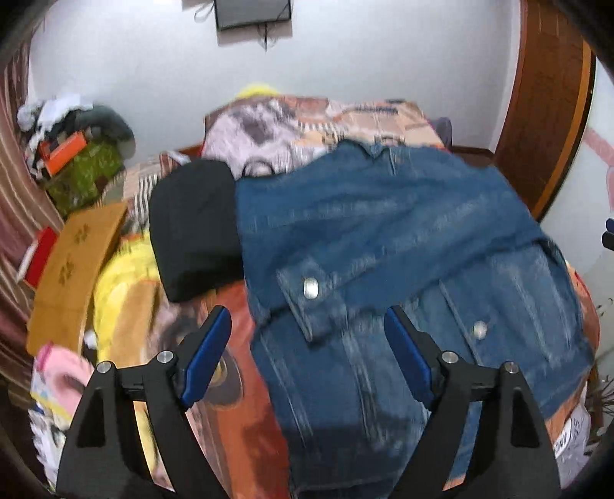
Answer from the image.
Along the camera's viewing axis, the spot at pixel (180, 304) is 0.320 metres out.
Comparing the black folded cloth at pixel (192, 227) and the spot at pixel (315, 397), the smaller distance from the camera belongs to the spot at pixel (315, 397).
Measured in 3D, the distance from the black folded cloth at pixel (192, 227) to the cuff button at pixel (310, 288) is 0.200 metres.
